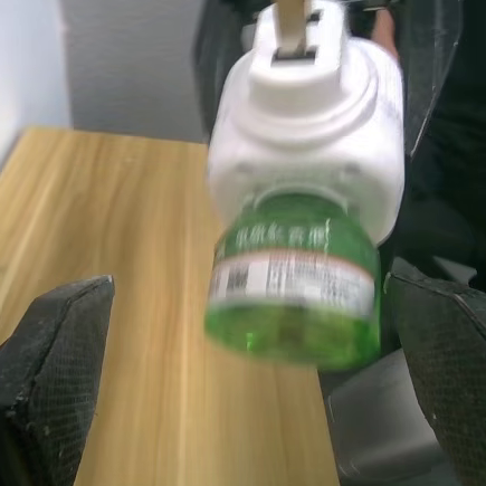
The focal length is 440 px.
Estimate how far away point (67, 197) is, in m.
0.42
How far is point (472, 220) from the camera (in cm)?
92.6
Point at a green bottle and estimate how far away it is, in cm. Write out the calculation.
Location: (295, 288)
Endpoints: (214, 266), (380, 290)
Span in pixels = √((380 − 214)² + (290 − 266)²) = 168 px
True span ≈ 3.7 cm
Depth = focal length × true span ÷ span in pixels = 440 × 3.7 ÷ 168 = 9.7 cm
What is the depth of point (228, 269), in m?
0.10
